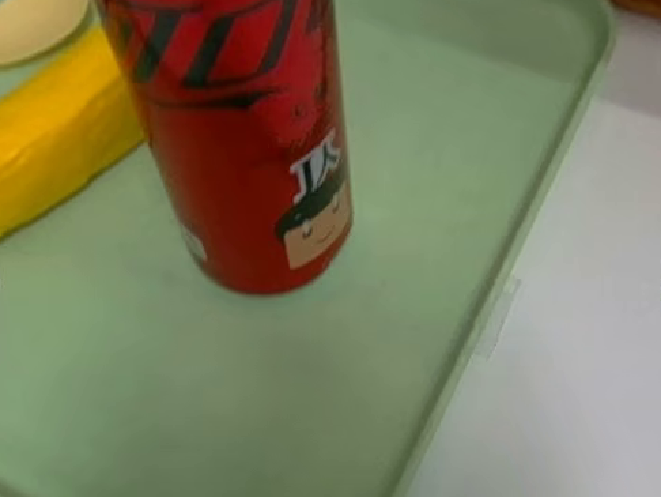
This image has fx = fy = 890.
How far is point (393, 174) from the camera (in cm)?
31.1
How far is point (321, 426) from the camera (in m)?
0.268
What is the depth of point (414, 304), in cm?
28.5
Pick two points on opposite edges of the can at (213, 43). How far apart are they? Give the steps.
Physical size ≈ 5.2 cm
Edge pixels: (116, 52), (335, 32)
Size in pixels = √((335 − 116)² + (52 − 32)²) = 220 px
